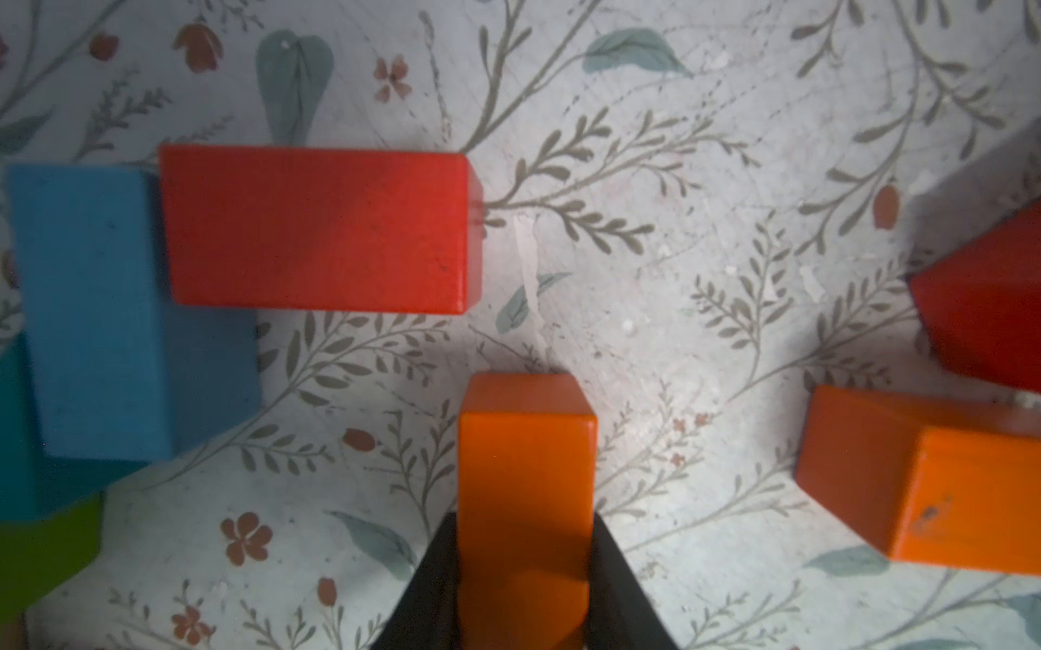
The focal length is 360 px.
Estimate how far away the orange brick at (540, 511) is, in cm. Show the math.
Physical size ≈ 2.8 cm
Opposite edges: (458, 510), (593, 513)
Size in the image = √((593 - 458)² + (513 - 510)²) = 135 px
Distance = focal length × physical size / size in the image = 360 × 2.8 / 135 = 7.5 cm
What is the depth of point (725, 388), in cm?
10.2
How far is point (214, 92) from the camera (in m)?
0.092
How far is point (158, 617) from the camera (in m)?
0.113
